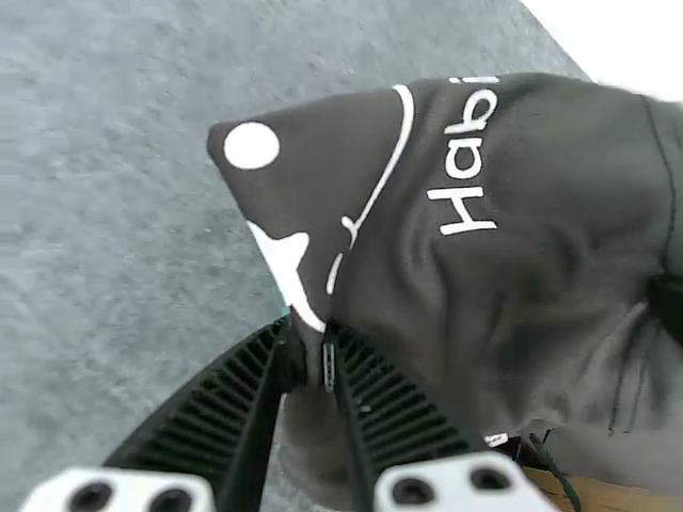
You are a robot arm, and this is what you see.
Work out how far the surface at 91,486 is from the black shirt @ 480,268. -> 13.9 centimeters.
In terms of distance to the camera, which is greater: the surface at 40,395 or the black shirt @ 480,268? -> The surface at 40,395.
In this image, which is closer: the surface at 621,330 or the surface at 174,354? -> The surface at 621,330.
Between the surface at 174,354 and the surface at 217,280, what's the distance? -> 4.5 centimeters.
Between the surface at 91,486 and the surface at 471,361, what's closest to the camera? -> The surface at 91,486.
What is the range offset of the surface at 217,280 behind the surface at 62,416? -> 4.0 centimeters.
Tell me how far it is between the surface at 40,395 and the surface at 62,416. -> 1.4 centimeters.
